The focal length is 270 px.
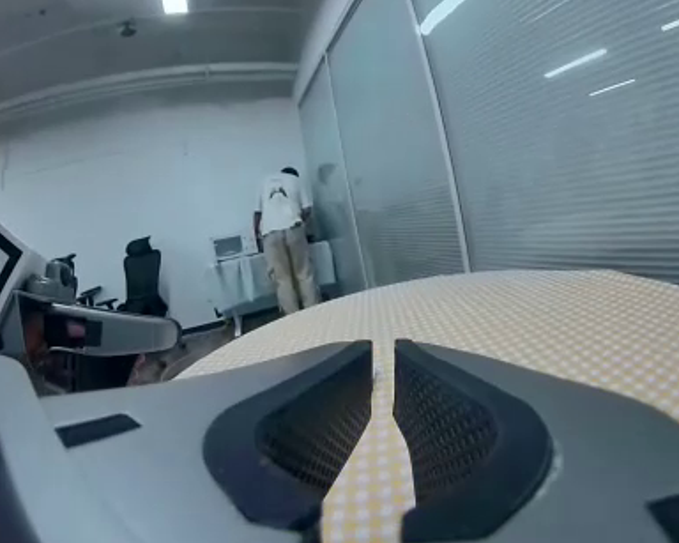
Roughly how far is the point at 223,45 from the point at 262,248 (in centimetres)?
233.5

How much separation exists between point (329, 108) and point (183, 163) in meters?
1.709

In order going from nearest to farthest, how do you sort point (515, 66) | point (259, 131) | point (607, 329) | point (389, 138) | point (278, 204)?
point (607, 329), point (515, 66), point (389, 138), point (278, 204), point (259, 131)

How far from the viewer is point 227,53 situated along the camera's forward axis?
2.334 metres

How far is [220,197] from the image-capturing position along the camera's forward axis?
269.2 cm

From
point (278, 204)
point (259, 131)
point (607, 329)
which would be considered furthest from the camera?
point (259, 131)

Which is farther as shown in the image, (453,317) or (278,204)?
(278,204)

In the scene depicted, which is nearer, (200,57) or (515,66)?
(515,66)

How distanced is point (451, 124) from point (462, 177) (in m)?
0.219

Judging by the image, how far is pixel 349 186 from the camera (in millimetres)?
1905

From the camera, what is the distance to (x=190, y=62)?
2.264 meters

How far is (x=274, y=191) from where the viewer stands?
7.419 feet

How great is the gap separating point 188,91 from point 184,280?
2038 millimetres

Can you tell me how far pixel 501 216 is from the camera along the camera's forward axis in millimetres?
807

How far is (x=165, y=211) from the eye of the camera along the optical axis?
8.350 ft

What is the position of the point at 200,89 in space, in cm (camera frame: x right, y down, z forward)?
(-163.3, -191.3, 243.1)

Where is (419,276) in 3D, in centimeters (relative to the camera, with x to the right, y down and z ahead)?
(41.6, 3.6, 137.1)

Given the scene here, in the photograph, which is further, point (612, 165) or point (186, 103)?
point (186, 103)

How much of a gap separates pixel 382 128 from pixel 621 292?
130.7cm

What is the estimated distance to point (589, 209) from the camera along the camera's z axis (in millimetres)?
518

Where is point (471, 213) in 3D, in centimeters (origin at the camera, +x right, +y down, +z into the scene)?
(50.3, -21.1, 92.9)

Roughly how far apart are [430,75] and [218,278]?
2.249m

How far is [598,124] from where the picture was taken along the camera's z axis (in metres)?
0.411
